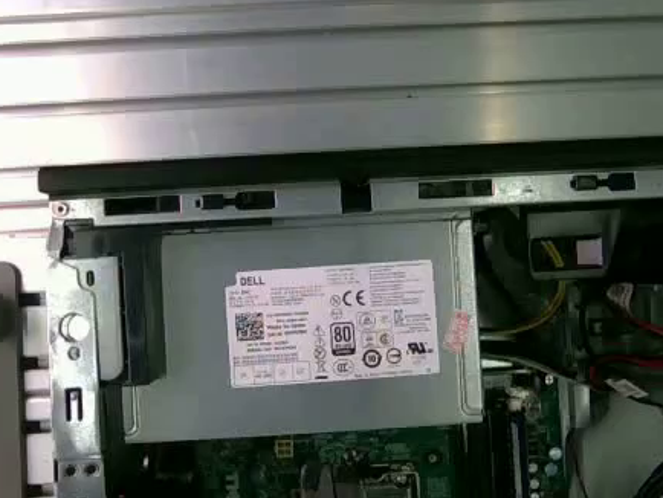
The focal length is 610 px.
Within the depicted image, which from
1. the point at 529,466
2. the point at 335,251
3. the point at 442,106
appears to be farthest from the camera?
the point at 442,106

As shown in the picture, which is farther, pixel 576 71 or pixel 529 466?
pixel 576 71

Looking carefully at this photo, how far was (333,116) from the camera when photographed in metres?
0.384

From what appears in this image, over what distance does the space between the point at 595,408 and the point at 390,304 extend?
229 millimetres

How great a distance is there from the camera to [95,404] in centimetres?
20.3

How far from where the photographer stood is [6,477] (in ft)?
1.165

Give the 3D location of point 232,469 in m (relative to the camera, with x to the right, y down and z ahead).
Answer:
(-0.059, 0.133, 0.359)

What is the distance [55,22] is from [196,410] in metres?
0.284

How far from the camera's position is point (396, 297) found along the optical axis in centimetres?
22.7

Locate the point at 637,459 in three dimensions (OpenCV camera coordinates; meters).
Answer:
(0.191, 0.131, 0.386)

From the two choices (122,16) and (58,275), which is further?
(122,16)

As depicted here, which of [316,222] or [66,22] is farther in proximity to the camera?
[66,22]

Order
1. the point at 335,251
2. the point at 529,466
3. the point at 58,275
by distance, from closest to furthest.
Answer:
the point at 58,275
the point at 335,251
the point at 529,466

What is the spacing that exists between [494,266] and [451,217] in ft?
0.554

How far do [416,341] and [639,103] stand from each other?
10.69 inches

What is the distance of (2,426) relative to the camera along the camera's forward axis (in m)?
0.356

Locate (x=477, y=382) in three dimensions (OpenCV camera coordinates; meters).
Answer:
(0.054, 0.050, 0.229)

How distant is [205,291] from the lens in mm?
220

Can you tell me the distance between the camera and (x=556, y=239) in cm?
23.6

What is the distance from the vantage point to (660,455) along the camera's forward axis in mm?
388

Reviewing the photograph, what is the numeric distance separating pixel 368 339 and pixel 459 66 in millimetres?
234

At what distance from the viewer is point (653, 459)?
0.387m

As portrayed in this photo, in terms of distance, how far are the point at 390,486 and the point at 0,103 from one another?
33.8 cm
